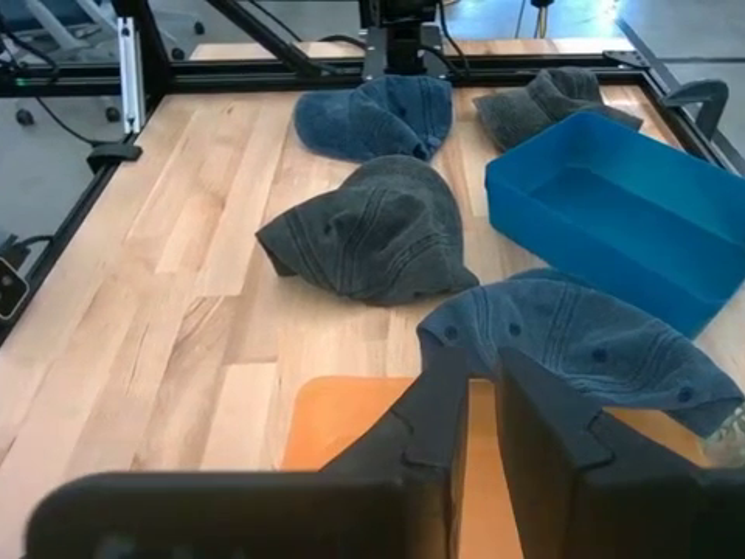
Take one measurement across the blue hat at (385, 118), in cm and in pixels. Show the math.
Real size ≈ 19.9 cm
Opposite edges: (295, 118), (450, 118)
Apparent size = 450 − 295 = 155 px
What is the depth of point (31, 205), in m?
0.57
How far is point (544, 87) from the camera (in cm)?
65.3
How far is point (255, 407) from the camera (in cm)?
39.1
